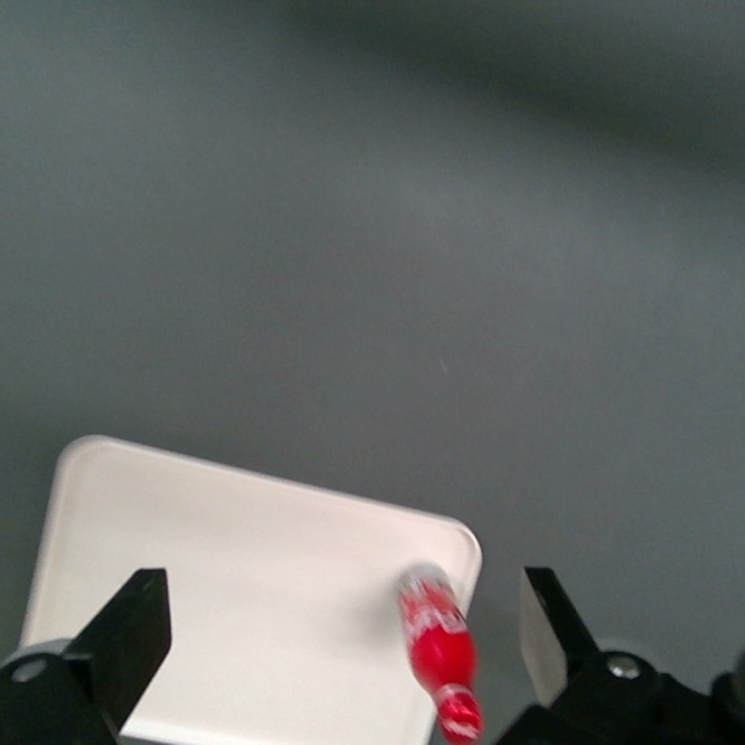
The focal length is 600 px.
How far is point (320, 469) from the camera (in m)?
0.53
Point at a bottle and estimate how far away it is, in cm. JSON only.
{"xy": [440, 643], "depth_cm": 45.0}
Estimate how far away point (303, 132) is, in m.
0.49
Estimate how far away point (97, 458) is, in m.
0.51
